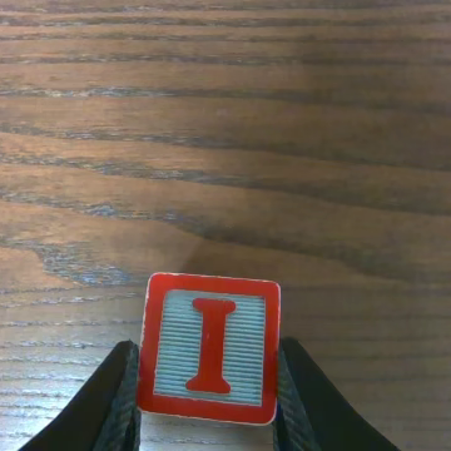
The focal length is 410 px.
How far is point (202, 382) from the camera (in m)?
0.086
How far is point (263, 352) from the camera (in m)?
0.087
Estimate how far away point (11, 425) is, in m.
0.118
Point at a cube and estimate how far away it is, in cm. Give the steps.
Position in the image: (212, 315)
Edge pixels: (204, 417), (216, 277)
Apparent span = √((216 − 204)² + (417 − 277)²) = 141 px
True span ≈ 2.9 cm
Depth = focal length × true span ÷ apparent span = 410 × 2.9 ÷ 141 = 8.4 cm
